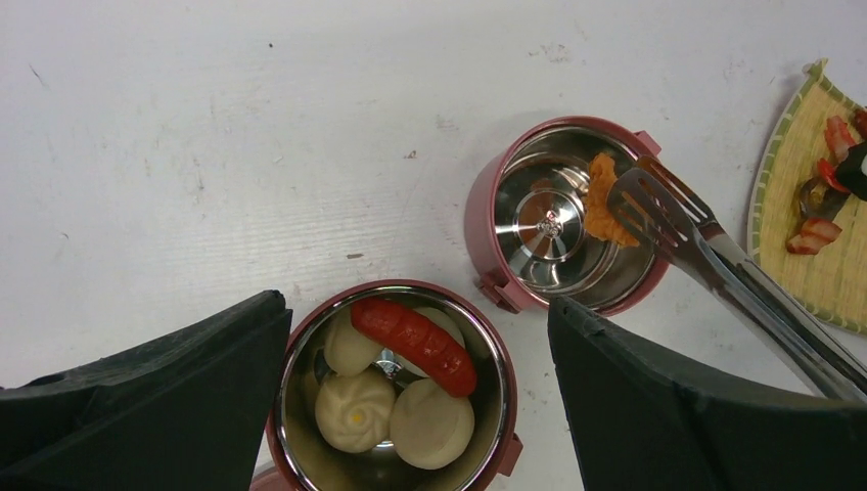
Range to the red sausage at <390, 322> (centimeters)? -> 26.3 centimeters
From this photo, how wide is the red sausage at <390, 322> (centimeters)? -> 2.6 centimeters
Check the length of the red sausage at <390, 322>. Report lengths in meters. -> 0.091 meters
